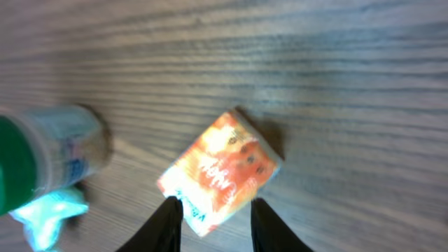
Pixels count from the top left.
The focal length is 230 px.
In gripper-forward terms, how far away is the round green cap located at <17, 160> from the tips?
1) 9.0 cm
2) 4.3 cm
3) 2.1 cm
2
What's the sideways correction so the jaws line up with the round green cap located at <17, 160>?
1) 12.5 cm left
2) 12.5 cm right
1
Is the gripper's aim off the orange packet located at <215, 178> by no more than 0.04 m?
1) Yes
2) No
1
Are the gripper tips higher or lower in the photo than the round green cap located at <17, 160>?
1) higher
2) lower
2
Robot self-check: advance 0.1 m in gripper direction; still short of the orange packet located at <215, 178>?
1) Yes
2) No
2
